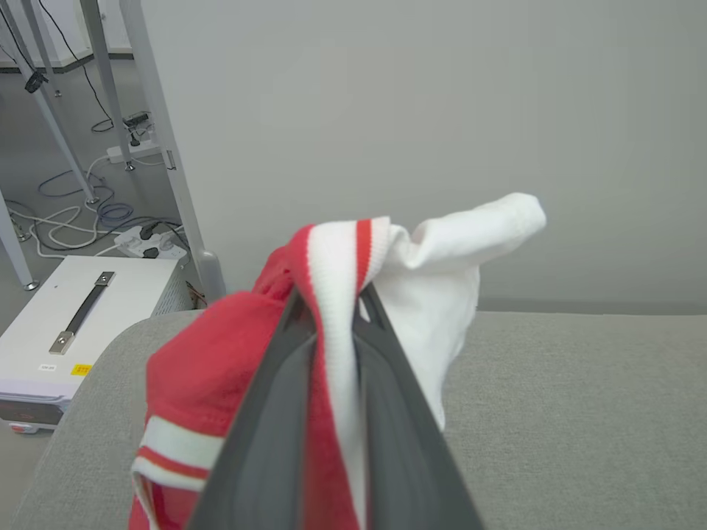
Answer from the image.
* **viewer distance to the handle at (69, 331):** 0.609 meters
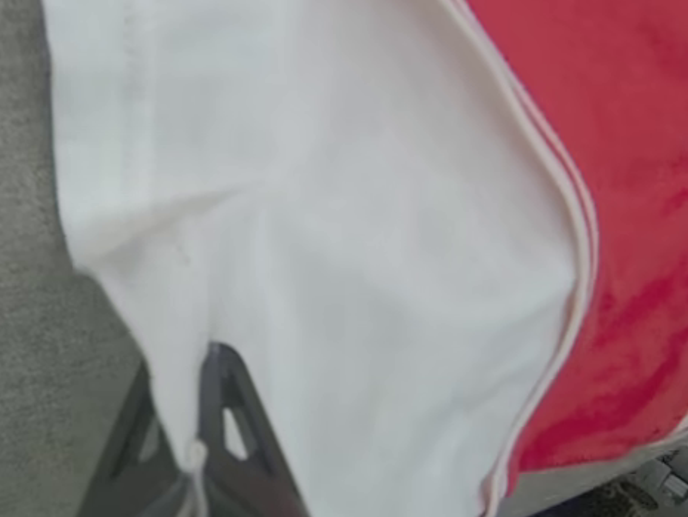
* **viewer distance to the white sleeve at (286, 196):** 0.141 meters
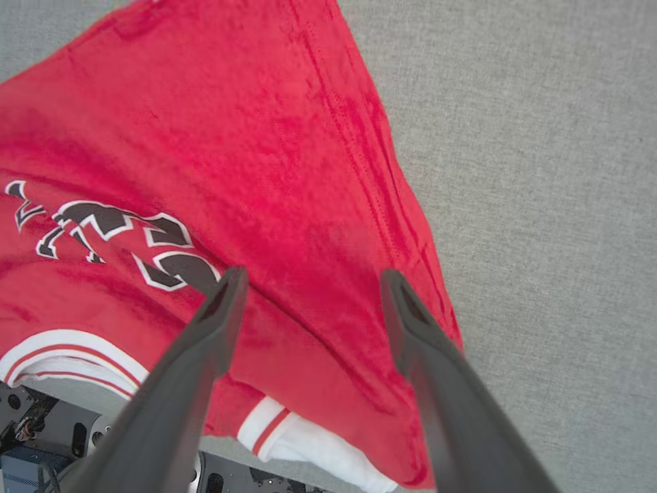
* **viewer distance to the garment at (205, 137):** 0.185 meters
